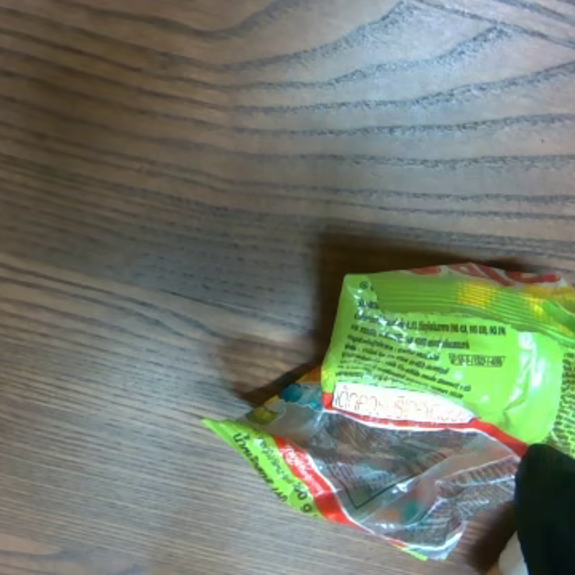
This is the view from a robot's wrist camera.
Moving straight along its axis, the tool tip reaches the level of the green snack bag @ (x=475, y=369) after 0.064 metres.
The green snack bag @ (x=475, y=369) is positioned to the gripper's right.
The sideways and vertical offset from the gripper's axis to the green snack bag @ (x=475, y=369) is 0.075 metres to the right and 0.022 metres down.
